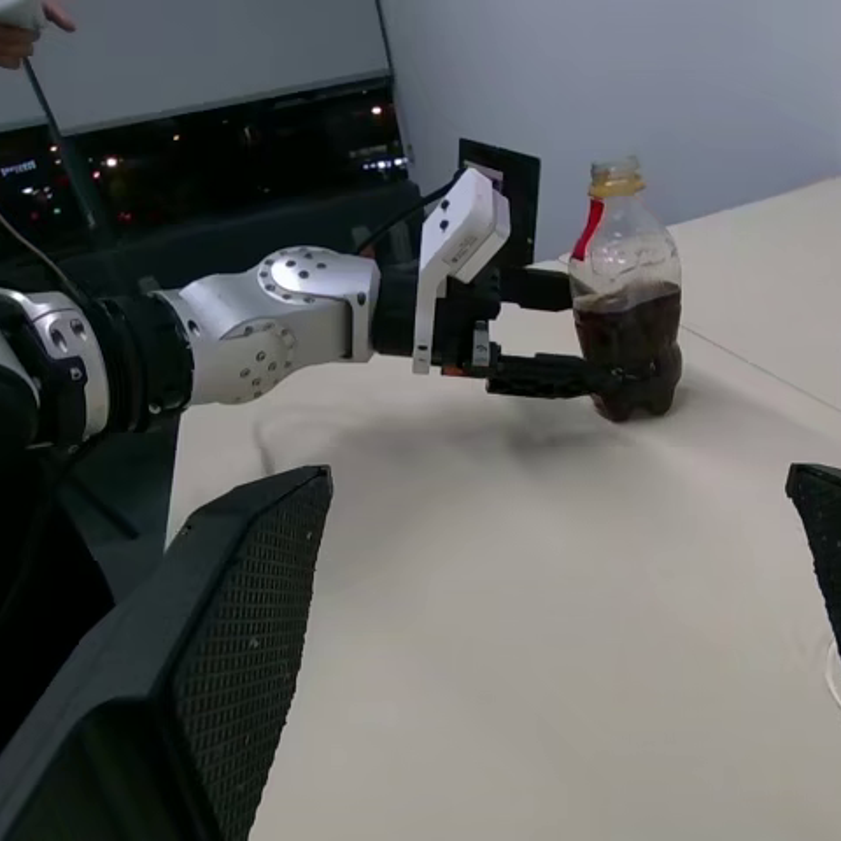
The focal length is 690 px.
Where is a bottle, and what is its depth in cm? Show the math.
Pixel: (626, 270)
Edge pixels: (614, 161), (640, 410)
Size in pixels = √((640 − 614)² + (410 − 161)²) = 250 px
Physical size ≈ 15.0 cm
Depth = focal length × physical size ÷ size in pixels = 690 × 15.0 ÷ 250 = 41.4 cm
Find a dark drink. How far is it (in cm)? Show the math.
Pixel: (629, 325)
Edge pixels: (585, 358), (677, 343)
Size in pixels = √((677 − 585)² + (358 − 343)²) = 93 px
Physical size ≈ 5.8 cm
Depth = focal length × physical size ÷ size in pixels = 690 × 5.8 ÷ 93 = 43.0 cm
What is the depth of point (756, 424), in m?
0.420
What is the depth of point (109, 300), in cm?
34.1
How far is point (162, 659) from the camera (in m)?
0.058
